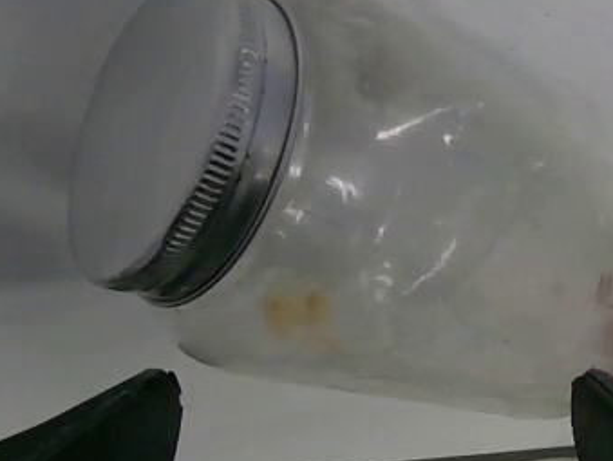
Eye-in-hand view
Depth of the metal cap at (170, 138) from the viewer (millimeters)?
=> Maybe 114 mm.
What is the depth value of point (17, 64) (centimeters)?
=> The camera is 14.4 cm from point (17, 64).
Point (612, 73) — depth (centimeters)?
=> The camera is 19.3 cm from point (612, 73).
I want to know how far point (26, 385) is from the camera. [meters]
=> It's about 0.184 m away.
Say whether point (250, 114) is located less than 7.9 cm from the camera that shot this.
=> No
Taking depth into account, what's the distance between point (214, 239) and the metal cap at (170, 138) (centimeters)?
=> My estimate is 1.7 cm.
